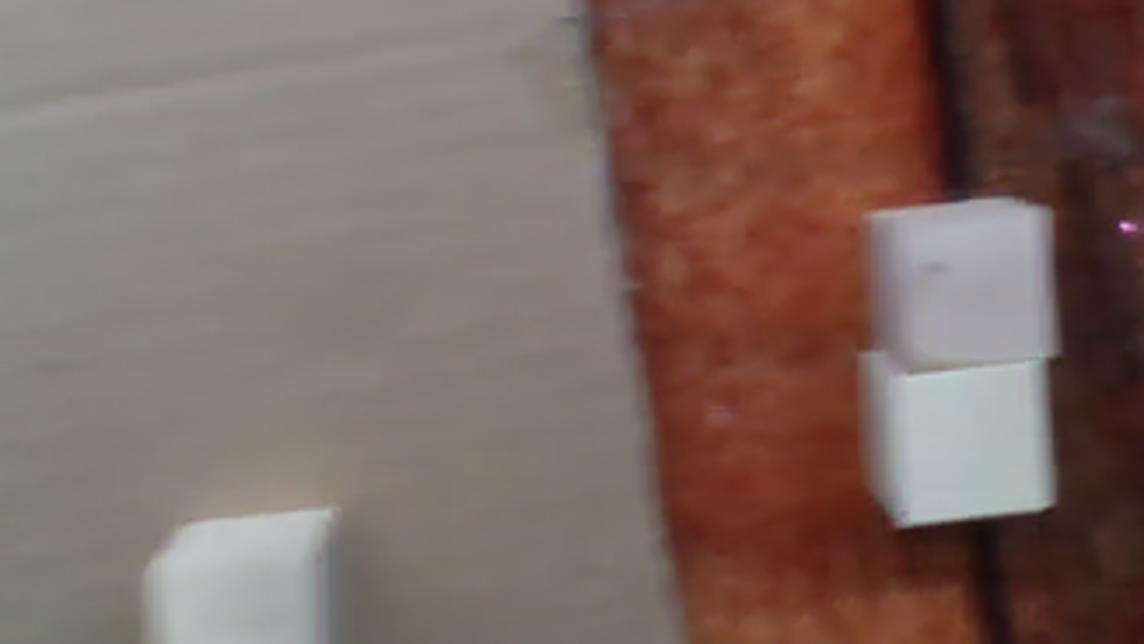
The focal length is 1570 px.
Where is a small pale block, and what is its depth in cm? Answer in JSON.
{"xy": [956, 425], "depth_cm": 28.2}
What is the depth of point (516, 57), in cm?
28.3
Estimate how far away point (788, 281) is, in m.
0.292
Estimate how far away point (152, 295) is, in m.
0.281
